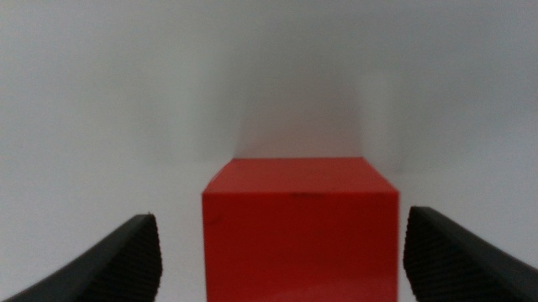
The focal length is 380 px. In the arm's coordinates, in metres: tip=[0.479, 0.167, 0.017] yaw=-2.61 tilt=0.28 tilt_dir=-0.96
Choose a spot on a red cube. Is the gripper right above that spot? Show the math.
Red cube: at (301, 212)
Where the gripper would land: (286, 255)
Gap right in the image ≈ 0.003 m
Gap up in the image ≈ 0.017 m
Image right, in the arm's axes = (cos(yaw), sin(yaw)) = (cos(-2.61), sin(-2.61)) = (-0.862, -0.507)
Image up, in the arm's axes = (-sin(yaw), cos(yaw)) = (0.507, -0.862)
Move = gap right × image right + gap up × image up = 0.003 × (-0.862, -0.507) + 0.017 × (0.507, -0.862) = (0.006, -0.016) m
New position = tip + move = (0.479, 0.167) + (0.006, -0.016) = (0.485, 0.151) m
Distance to move = √(0.006² + (-0.016)²) = 0.017 m
Lined up (within 0.02 m)? 0.017 < 0.02, so yes
